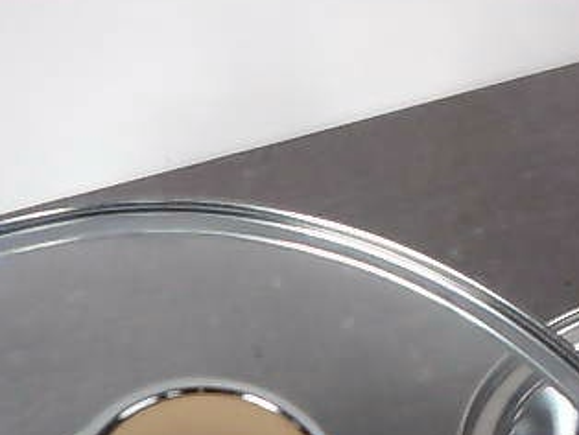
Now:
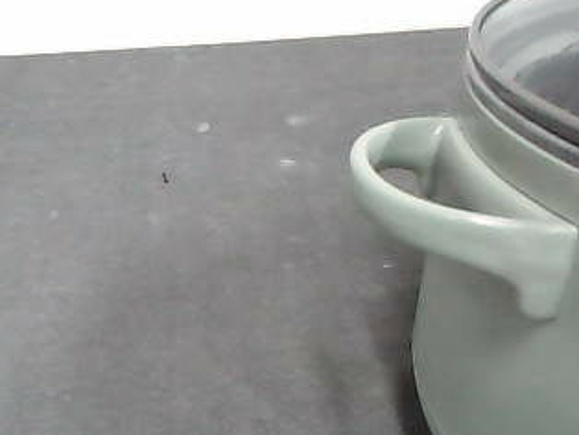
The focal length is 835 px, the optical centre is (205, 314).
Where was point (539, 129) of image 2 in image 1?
out of view
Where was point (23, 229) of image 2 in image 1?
hidden
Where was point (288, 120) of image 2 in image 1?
hidden
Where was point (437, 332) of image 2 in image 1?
out of view
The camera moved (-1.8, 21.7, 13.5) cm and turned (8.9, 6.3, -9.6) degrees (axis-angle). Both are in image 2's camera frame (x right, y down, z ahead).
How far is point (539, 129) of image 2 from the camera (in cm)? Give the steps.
Same point in image 1: out of view, so can't triangulate
Depth by eye: about 19.7 cm
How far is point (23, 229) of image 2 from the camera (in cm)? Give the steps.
Same point in image 1: hidden, so can't triangulate
Depth by eye: about 46.0 cm
